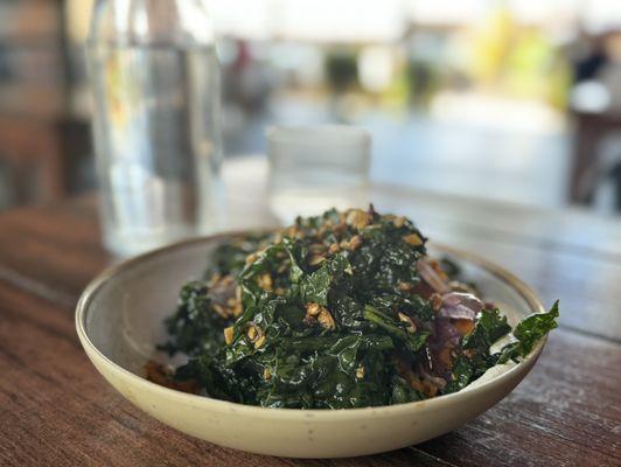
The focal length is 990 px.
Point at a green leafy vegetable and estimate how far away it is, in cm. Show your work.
Location: (335, 319)
Opposite edges: (171, 319), (552, 319)
Apparent span = 552 - 171 = 381 px
Actual span: about 17.9 cm
Distance from the camera = focal length * actual span / apparent span = 990 * 17.9 / 381 = 46.5 cm
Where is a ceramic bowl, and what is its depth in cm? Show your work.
Location: (262, 429)
Opposite edges: (79, 337), (507, 394)
Apparent span = sqrt((507 - 79)^2 + (394 - 337)^2) = 432 px
Actual span: about 18.1 cm
Distance from the camera = focal length * actual span / apparent span = 990 * 18.1 / 432 = 41.5 cm
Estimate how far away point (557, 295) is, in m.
0.654
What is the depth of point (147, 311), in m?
0.541
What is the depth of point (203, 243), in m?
0.600
